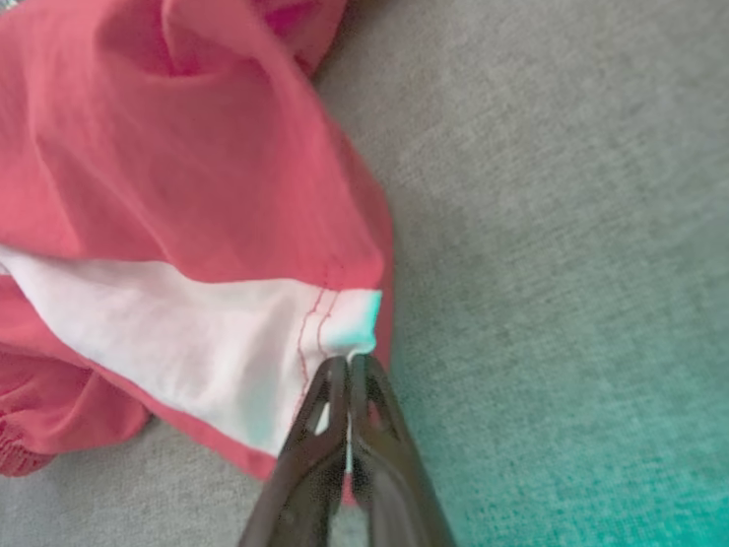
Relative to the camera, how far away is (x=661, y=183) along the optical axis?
96 mm

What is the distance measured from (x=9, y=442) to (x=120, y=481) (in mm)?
40

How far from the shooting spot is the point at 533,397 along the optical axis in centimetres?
9.4

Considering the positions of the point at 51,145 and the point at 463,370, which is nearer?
the point at 463,370

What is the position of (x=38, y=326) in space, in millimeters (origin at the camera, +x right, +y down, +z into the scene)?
(-115, 19, 165)

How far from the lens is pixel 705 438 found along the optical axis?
0.077 m

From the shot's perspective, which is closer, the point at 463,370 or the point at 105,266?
the point at 463,370

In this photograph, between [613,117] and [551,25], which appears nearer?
[613,117]

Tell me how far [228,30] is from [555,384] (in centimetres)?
11.1

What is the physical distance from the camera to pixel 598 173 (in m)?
0.104

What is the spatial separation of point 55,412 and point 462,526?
14.1 cm

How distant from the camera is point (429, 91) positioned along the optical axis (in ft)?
0.471

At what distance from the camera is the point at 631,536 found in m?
0.077

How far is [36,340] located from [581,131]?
175 mm

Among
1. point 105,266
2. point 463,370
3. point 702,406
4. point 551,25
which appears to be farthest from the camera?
point 105,266

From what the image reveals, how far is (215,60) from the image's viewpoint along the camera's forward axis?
12.6 cm

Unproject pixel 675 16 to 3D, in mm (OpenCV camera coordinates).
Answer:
(65, -54, 110)

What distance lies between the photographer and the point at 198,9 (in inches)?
4.84

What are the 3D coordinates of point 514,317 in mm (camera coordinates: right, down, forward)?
(31, 9, 102)

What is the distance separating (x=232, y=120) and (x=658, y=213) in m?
0.097

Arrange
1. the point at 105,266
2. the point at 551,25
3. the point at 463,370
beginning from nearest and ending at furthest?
the point at 463,370
the point at 551,25
the point at 105,266

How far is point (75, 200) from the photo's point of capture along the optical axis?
14.7 cm
